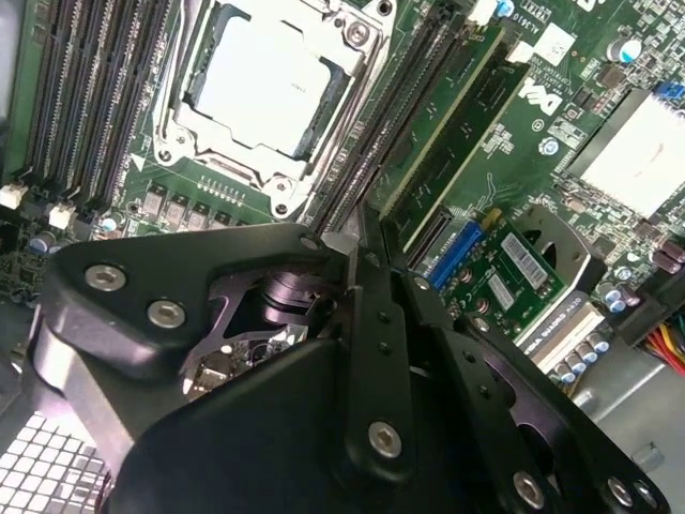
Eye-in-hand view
> Please report the distance between the lens and the spot at pixel (413,293). (Unit: m) Number only.
0.125
> Quick one: depth of the spot at pixel (641,149)? (Unit: m) Number only.
0.178
> I'd like the distance from the camera to the spot at pixel (407,60). (Unit: m) Number only.
0.168
> How far do you reckon the spot at pixel (273,134) is from the spot at pixel (595,223)? (Unit: m) Number only.
0.162
> farther from camera: the spot at pixel (366,350) than the spot at pixel (595,223)?
no
> How far away from the viewer does the spot at pixel (407,137) sit? (Unit: m) Number only.
0.180
> Estimate how far from the lens the spot at pixel (273,134) is. (Unit: m) Number only.
0.176
